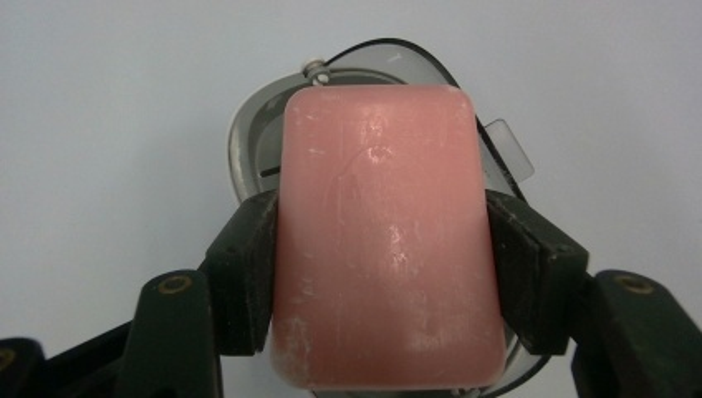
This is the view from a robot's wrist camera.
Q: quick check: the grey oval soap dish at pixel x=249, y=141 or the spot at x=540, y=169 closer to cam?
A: grey oval soap dish at pixel x=249, y=141
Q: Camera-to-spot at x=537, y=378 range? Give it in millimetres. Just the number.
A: 149
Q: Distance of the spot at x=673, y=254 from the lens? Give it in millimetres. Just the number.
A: 162
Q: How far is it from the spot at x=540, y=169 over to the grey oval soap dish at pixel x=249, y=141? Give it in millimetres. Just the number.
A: 137
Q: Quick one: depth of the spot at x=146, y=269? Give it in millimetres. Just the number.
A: 166
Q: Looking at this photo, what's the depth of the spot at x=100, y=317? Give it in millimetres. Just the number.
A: 160
